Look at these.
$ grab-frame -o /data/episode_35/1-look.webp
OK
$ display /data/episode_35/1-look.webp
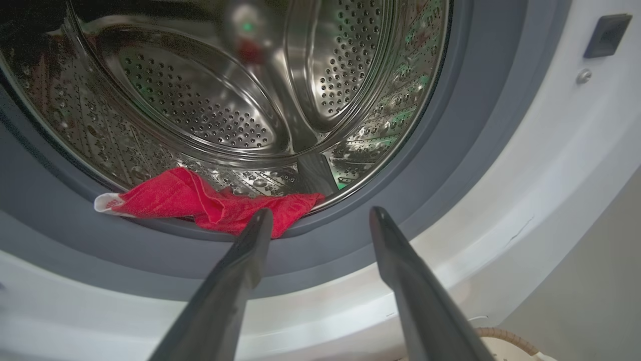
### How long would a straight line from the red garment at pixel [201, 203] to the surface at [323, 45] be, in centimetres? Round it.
36 cm

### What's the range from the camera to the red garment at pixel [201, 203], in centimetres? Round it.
22 cm

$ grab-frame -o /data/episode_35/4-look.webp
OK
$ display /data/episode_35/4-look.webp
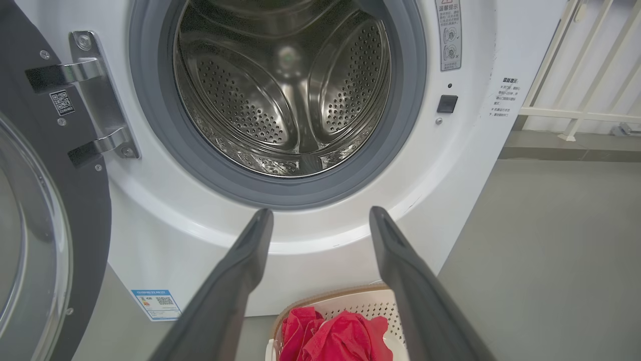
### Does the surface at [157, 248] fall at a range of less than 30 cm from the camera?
Nope

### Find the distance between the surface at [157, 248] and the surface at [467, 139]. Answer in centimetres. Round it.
51 cm

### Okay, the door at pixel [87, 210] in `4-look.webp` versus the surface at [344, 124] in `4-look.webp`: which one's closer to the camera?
The door at pixel [87, 210] in `4-look.webp`

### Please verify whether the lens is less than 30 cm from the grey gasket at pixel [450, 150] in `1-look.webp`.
Yep

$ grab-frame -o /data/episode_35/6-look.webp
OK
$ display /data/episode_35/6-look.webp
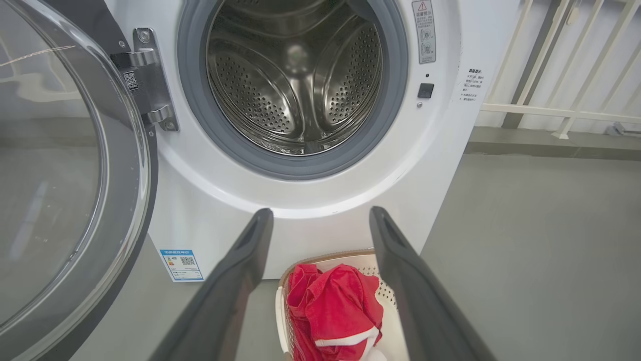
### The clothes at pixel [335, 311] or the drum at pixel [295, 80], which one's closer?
The clothes

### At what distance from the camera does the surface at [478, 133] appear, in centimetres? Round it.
153 cm

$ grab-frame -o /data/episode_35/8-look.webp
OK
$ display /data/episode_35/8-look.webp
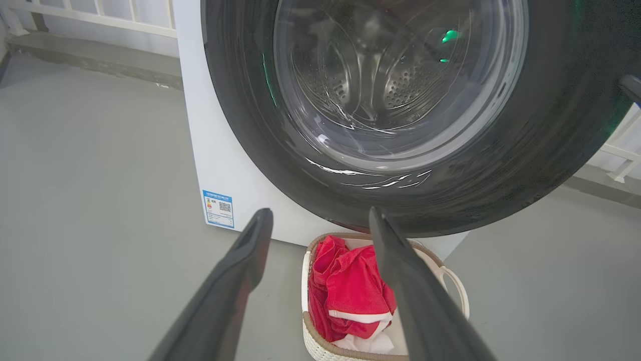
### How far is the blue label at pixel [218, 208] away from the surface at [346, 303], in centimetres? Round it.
38 cm

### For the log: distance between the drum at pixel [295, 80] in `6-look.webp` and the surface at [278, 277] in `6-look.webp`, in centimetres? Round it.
57 cm

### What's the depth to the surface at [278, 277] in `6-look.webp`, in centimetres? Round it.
63 cm

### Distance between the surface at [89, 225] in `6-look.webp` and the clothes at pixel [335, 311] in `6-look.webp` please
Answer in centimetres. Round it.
39 cm

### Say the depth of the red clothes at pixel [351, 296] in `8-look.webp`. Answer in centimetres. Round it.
47 cm

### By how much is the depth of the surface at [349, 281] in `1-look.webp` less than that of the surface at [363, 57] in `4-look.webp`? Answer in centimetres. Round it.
32 cm

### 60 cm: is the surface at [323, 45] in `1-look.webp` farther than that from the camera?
Nope

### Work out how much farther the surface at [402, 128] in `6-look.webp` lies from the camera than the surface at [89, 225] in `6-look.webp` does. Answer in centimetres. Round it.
17 cm

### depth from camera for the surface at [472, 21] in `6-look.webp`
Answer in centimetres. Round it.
34 cm

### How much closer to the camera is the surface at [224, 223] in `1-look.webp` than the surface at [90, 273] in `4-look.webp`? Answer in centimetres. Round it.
4 cm

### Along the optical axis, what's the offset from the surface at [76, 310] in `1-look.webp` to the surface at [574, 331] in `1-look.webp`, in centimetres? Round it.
25 cm

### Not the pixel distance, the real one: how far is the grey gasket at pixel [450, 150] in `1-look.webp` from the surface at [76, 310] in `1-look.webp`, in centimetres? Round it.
33 cm

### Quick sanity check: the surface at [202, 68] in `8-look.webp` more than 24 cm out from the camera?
Yep

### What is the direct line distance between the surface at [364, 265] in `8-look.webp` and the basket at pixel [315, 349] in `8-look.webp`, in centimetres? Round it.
16 cm

